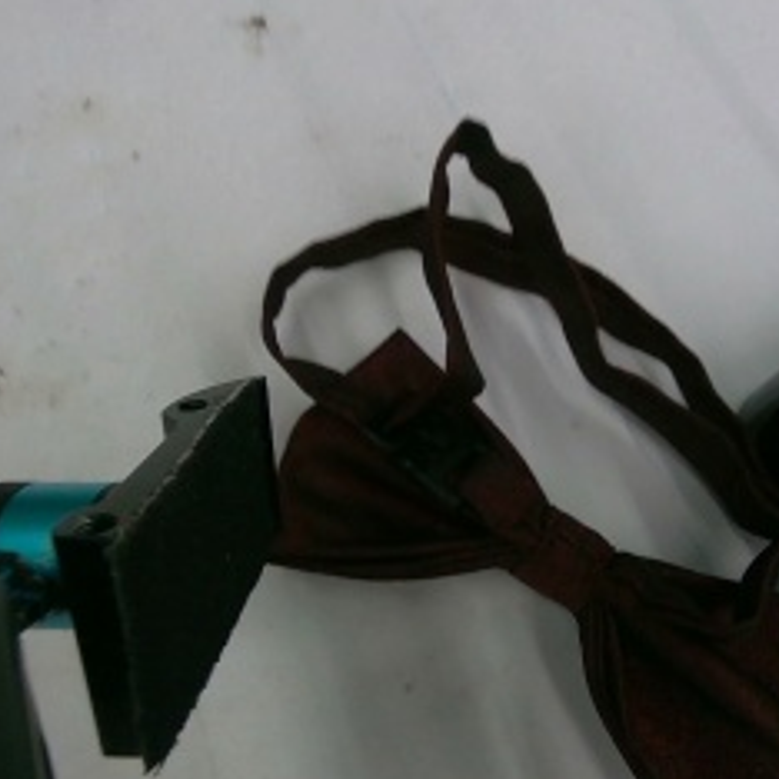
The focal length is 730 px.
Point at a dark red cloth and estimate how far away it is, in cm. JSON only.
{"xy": [417, 501], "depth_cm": 14.0}
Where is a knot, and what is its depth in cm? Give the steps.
Location: (567, 554)
Endpoints: (533, 542), (597, 579)
Size in pixels = √((597 − 533)² + (579 − 542)²) = 74 px
True size ≈ 1.4 cm
Depth = focal length × true size / size in pixels = 730 × 1.4 / 74 = 13.8 cm
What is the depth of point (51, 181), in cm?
17.5
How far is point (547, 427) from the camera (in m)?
0.17
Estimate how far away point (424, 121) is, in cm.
19.2
